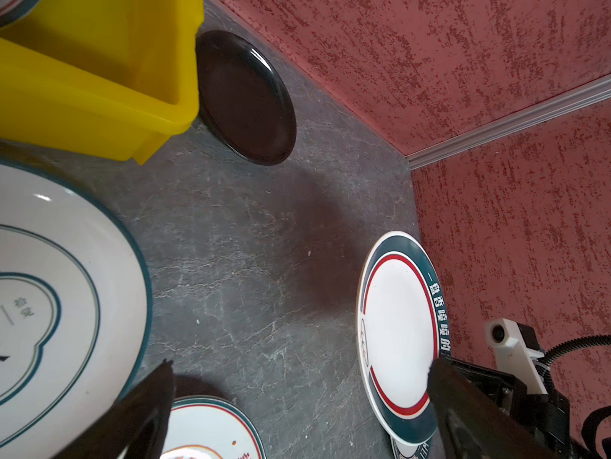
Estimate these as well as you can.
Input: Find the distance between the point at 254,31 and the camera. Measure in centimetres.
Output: approx. 36cm
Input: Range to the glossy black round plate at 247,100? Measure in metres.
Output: approx. 0.32m
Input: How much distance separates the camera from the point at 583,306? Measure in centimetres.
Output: approx. 54cm
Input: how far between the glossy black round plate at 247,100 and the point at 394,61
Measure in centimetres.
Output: approx. 30cm
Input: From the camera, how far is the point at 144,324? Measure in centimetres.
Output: approx. 19cm
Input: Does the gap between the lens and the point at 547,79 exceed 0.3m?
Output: yes
